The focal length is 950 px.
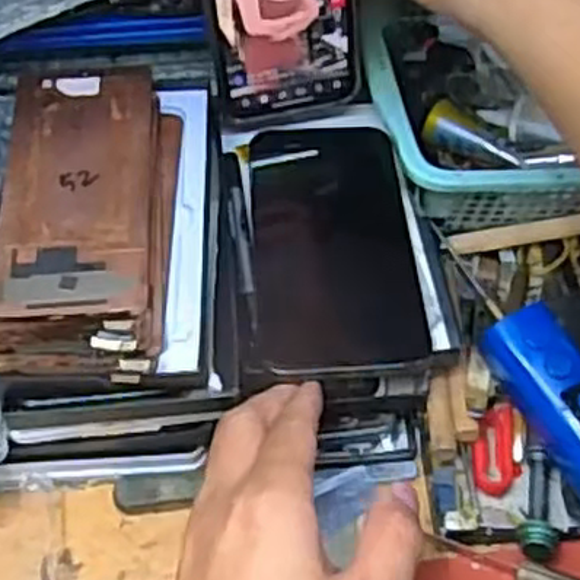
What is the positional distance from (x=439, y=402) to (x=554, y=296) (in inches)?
4.14

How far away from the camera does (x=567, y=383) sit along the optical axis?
426 mm

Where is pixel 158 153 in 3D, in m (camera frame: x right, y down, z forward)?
(-0.064, -0.067, 0.458)

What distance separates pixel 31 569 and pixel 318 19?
29.0 centimetres

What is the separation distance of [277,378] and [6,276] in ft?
0.416

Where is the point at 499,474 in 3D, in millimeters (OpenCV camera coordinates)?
(97, 85, 454)

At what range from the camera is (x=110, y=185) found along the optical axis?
1.443ft

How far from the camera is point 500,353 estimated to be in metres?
0.445

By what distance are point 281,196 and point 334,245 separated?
0.148 feet

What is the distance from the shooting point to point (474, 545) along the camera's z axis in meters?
0.433

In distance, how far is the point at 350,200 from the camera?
0.577 meters

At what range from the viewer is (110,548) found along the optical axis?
0.432 m

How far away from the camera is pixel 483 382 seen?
1.502 feet

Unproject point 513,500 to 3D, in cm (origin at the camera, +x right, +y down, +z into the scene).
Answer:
(10.2, 9.5, 44.8)

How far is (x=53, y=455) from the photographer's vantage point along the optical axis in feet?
1.396

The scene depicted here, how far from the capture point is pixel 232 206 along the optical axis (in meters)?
0.481

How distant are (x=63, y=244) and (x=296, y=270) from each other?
214mm
